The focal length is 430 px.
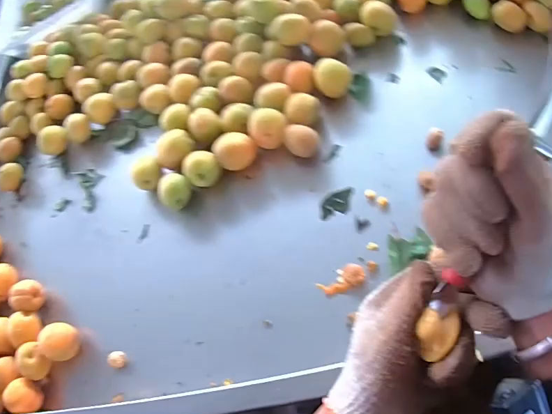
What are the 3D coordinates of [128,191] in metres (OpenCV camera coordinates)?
(-0.204, -0.026, 0.576)

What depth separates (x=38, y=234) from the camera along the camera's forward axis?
0.60m

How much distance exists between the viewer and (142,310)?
1.621 feet

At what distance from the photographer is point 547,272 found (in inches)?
7.91

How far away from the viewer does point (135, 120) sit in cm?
63.6

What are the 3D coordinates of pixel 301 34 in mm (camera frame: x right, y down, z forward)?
(37, -237, 554)

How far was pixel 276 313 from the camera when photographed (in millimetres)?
444

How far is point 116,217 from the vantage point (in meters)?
0.57

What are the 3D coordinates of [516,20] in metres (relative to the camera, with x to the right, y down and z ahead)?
(0.344, -0.288, 0.511)

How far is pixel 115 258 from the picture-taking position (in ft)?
1.77

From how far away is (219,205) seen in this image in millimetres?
534

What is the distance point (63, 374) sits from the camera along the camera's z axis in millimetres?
501
